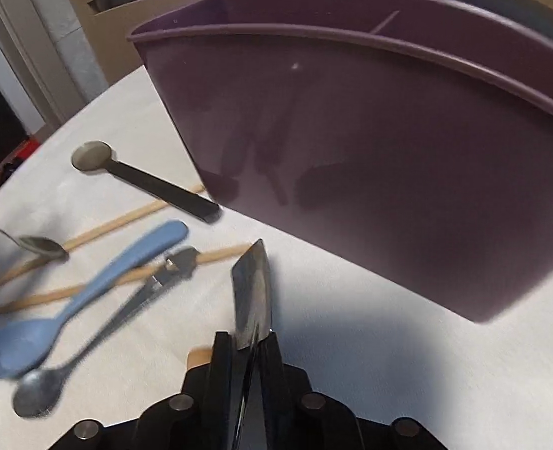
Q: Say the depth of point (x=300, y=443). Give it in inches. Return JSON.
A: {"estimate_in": 2.5}
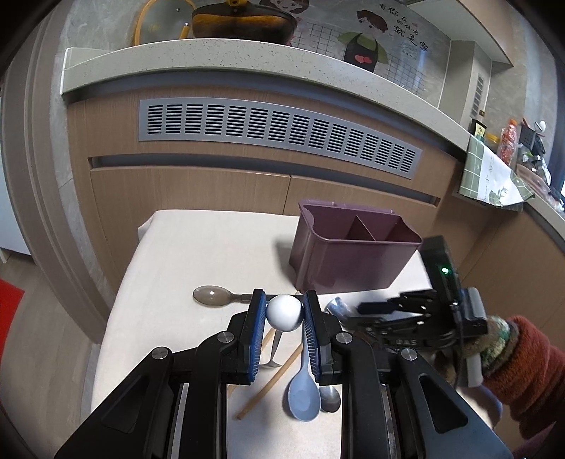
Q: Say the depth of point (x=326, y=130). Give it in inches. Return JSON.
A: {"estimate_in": 14.1}
